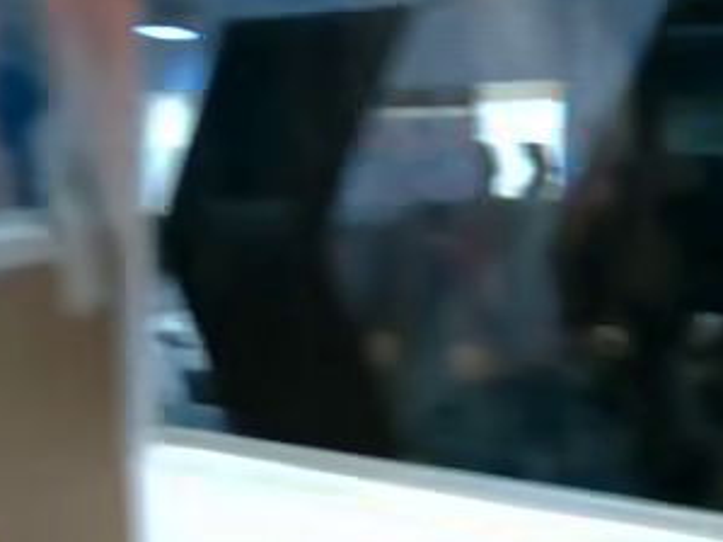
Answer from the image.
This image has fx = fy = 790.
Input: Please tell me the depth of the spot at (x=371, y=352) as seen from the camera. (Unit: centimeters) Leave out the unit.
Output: 74.5
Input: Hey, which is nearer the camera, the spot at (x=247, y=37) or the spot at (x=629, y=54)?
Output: spot at (x=629, y=54)
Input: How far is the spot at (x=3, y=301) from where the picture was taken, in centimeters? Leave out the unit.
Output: 65.8
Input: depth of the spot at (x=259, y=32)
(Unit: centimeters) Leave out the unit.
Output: 75.3
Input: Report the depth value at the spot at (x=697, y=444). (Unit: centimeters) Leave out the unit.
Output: 64.2
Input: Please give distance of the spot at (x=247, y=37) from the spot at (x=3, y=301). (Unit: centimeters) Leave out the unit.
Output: 33.0
